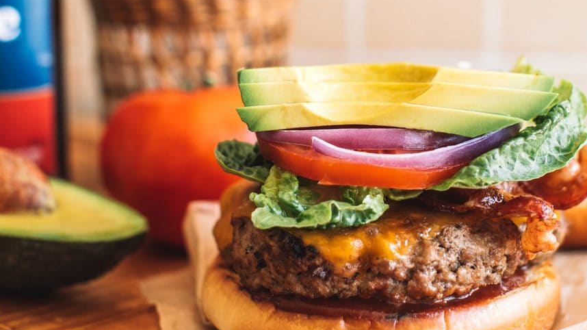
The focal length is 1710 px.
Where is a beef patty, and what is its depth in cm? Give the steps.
Position in the image: (377, 278)
Endpoints: (228, 265), (524, 255)
Size in the image = √((524 − 228)² + (265 − 255)²) = 296 px
True size ≈ 8.7 cm
Distance from the camera = focal length × true size / size in the image = 1710 × 8.7 / 296 = 50.3 cm
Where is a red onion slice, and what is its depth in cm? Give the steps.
Position in the image: (420, 157)
Endpoints: (315, 150), (517, 131)
Size in the image = √((517 − 315)² + (150 − 131)²) = 203 px
True size ≈ 5.9 cm
Distance from the camera = focal length × true size / size in the image = 1710 × 5.9 / 203 = 49.7 cm
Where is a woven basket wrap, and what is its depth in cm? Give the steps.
Position in the image: (187, 31)
Endpoints: (97, 47), (290, 14)
Size in the image = √((290 − 97)² + (47 − 14)²) = 196 px
True size ≈ 8.4 cm
Distance from the camera = focal length × true size / size in the image = 1710 × 8.4 / 196 = 73.3 cm
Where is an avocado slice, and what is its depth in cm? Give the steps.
Position in the image: (406, 94)
Endpoints: (245, 90), (553, 100)
Size in the image = √((553 − 245)² + (100 − 90)²) = 308 px
True size ≈ 9.3 cm
Distance from the camera = focal length × true size / size in the image = 1710 × 9.3 / 308 = 51.6 cm
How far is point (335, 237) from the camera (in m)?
0.493
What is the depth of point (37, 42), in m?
0.679
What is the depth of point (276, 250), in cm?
50.4
